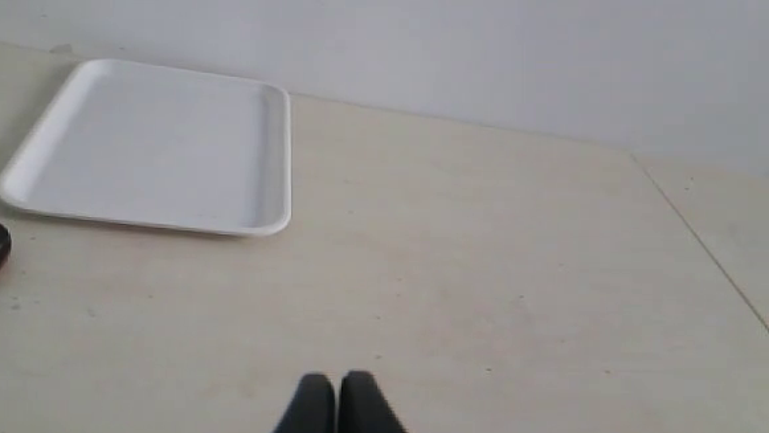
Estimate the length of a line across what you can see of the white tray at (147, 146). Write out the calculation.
Real size ≈ 19.5 cm
Edges: (31, 131), (289, 161)
Size in pixels = √((289 − 31)² + (161 − 131)²) = 260 px
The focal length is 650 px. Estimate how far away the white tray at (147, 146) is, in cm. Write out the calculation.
Depth = focal length × real size ÷ size in pixels = 650 × 19.5 ÷ 260 = 48.8 cm
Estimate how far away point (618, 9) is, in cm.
61.0
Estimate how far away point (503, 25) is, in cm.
62.2
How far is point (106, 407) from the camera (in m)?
0.321
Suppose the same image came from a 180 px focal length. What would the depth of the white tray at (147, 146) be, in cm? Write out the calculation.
Depth = focal length × real size ÷ size in pixels = 180 × 19.5 ÷ 260 = 13.5 cm
